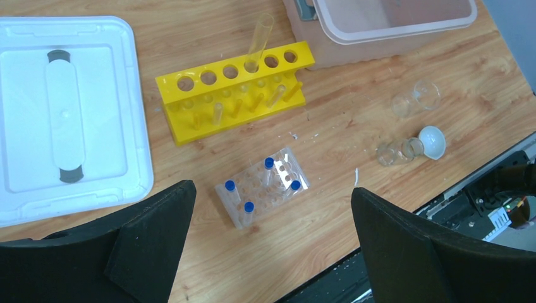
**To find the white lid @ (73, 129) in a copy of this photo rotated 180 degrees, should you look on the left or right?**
Right

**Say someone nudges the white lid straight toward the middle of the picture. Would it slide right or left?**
Right

